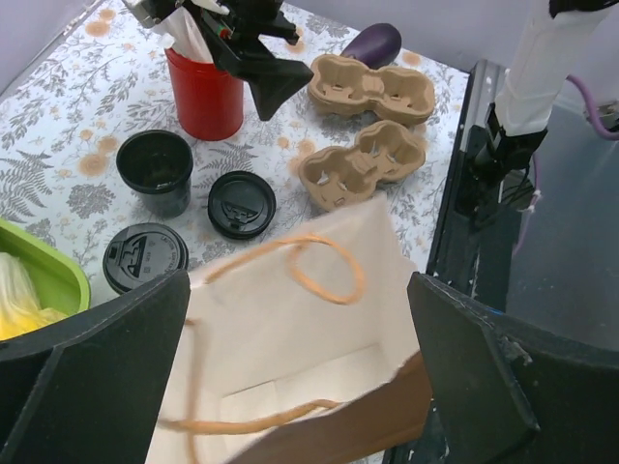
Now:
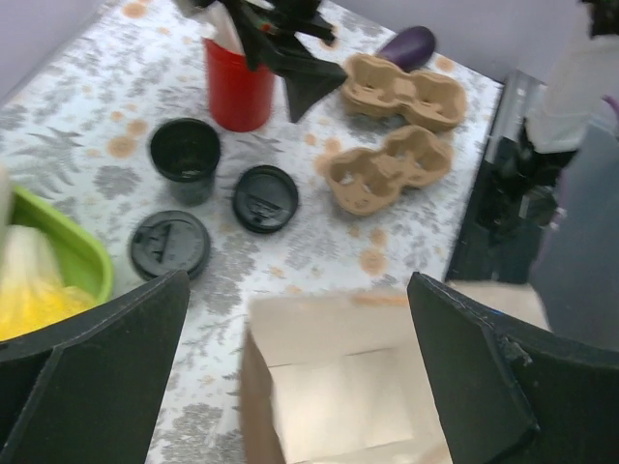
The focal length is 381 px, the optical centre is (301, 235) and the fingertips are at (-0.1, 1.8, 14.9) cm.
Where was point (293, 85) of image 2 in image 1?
[257, 88]
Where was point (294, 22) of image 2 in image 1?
[252, 25]
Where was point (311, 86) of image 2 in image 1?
[276, 87]
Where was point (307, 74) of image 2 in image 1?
[270, 76]
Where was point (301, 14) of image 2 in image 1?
[260, 16]
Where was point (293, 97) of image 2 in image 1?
[258, 99]
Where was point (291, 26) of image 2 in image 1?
[250, 29]
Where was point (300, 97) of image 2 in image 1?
[265, 98]
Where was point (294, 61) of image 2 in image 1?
[256, 63]
